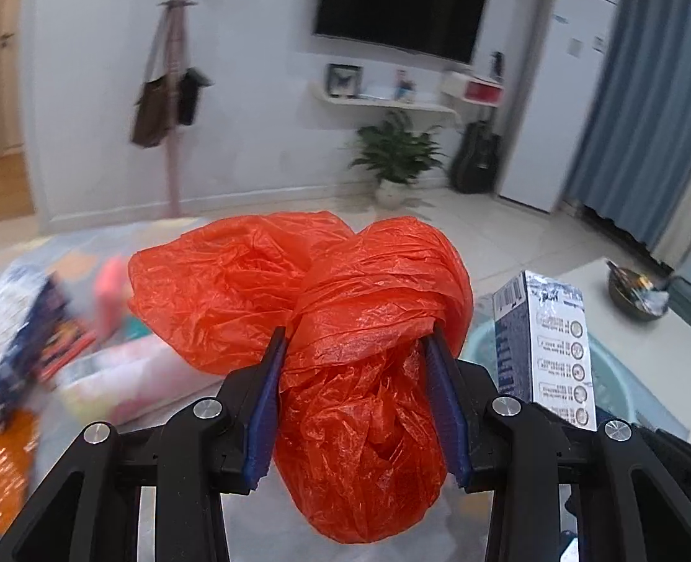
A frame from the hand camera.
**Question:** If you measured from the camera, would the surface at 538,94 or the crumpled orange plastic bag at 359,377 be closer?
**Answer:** the crumpled orange plastic bag at 359,377

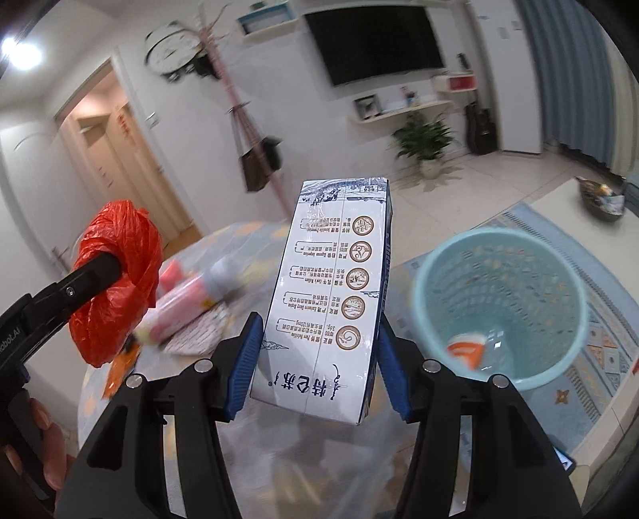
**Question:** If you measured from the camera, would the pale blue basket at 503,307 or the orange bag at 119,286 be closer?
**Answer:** the orange bag

